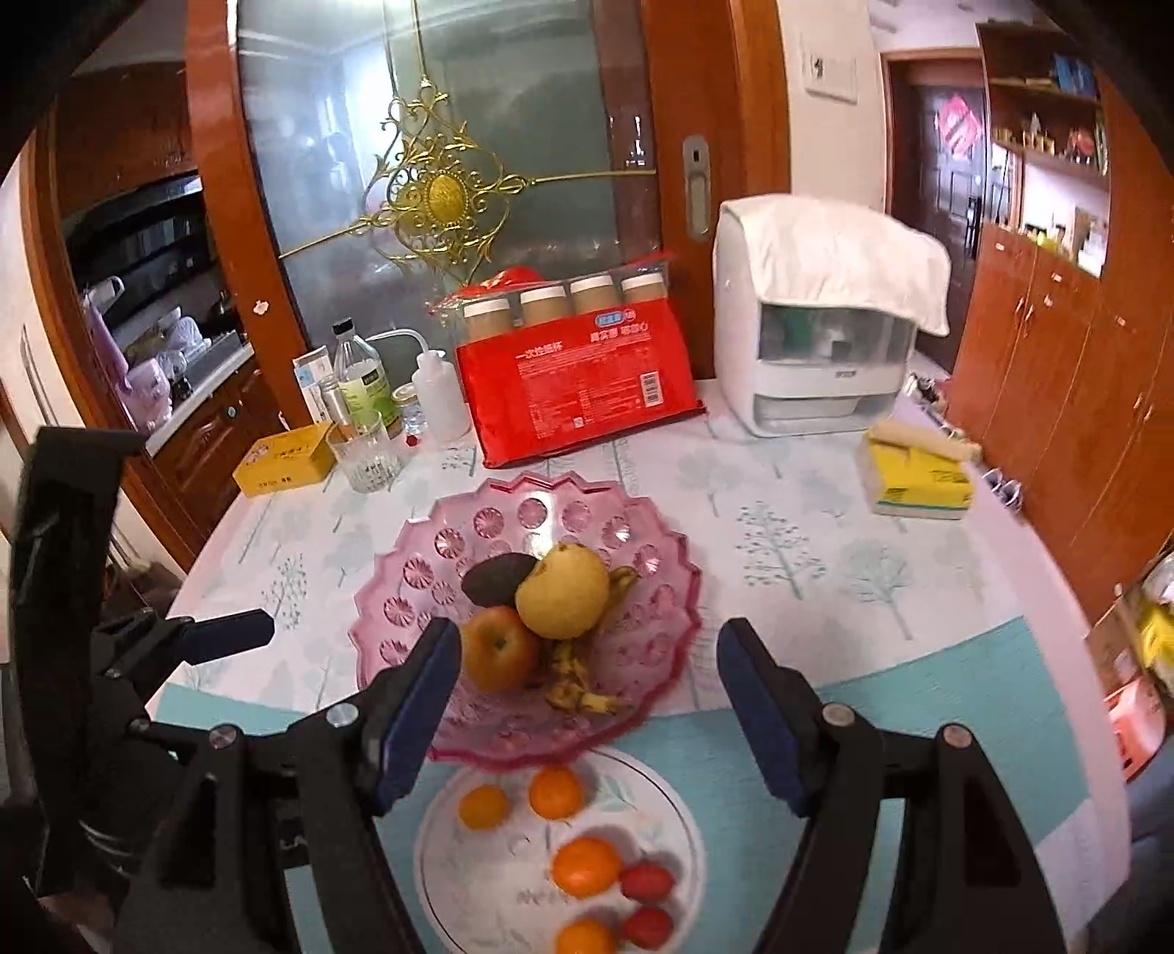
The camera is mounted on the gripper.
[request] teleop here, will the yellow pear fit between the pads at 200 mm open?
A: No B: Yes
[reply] B
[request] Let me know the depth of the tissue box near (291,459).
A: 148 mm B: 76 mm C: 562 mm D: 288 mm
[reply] C
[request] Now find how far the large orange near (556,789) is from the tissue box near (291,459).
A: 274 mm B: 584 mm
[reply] B
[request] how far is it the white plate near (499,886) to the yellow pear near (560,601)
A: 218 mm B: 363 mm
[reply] A
